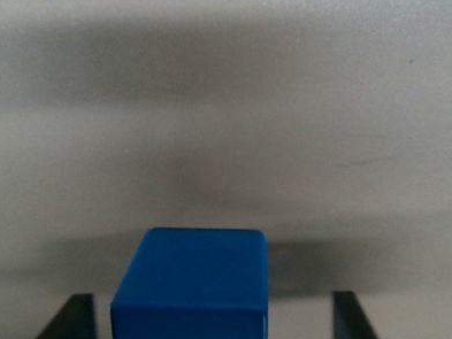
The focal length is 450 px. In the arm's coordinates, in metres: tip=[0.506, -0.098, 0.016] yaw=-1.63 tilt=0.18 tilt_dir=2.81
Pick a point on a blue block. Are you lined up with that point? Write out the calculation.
Blue block: pixel (190, 302)
Going straight down, the gripper lands at: (213, 302)
Gap right in the picture: about -0.003 m
Gap up in the picture: about 0.020 m
Picture right, in the arm's axes = (cos(yaw), sin(yaw)) = (cos(-1.63), sin(-1.63)) = (-0.059, -0.998)
Picture up, in the arm's axes = (-sin(yaw), cos(yaw)) = (0.998, -0.059)
Move = gap right * picture right + gap up * picture up = -0.003 * (-0.059, -0.998) + 0.020 * (0.998, -0.059) = (0.020, 0.002) m
Goal = tip + move = (0.506, -0.098) + (0.020, 0.002) = (0.526, -0.096) m
Distance to move = sqrt(0.020^2 + 0.002^2) = 0.02010 m
Lined up (within 0.02 m)? 0.02010 >= 0.02, so no
